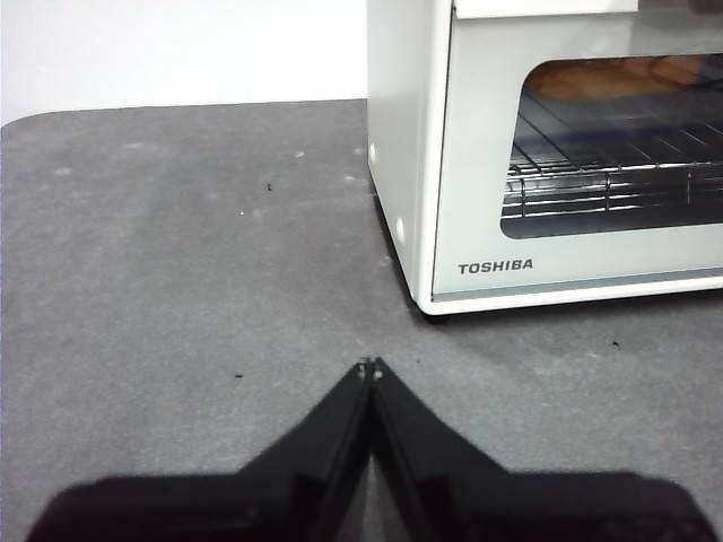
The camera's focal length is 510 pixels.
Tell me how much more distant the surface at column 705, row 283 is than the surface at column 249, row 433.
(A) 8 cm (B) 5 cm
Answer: B
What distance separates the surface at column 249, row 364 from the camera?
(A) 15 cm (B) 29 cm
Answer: B
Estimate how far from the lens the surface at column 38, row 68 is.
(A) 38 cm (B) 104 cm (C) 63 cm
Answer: C
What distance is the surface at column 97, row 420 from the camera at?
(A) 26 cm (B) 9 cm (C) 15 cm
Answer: A
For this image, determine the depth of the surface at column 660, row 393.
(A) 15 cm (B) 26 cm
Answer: B
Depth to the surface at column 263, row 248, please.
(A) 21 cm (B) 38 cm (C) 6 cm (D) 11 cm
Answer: B
